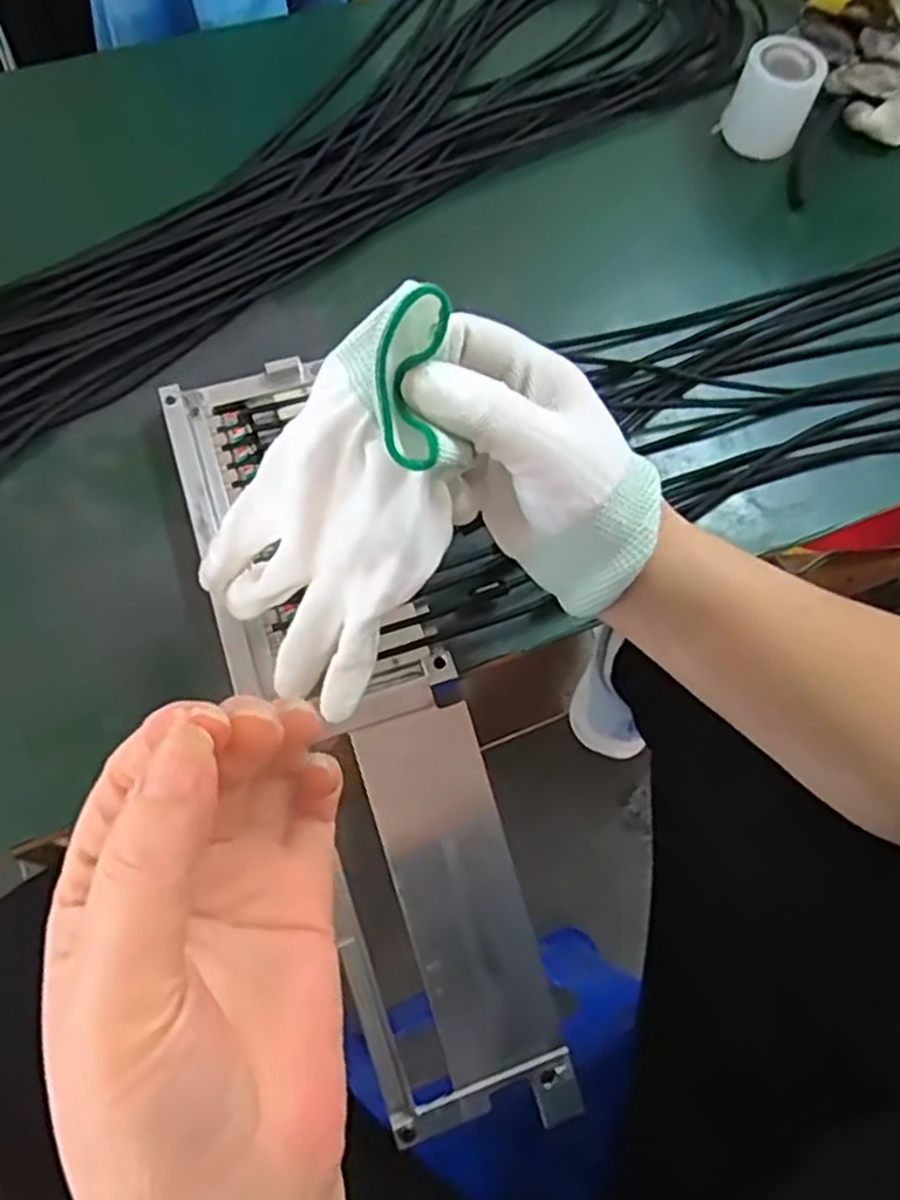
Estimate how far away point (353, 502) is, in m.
0.291
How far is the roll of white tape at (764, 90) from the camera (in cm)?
53.7
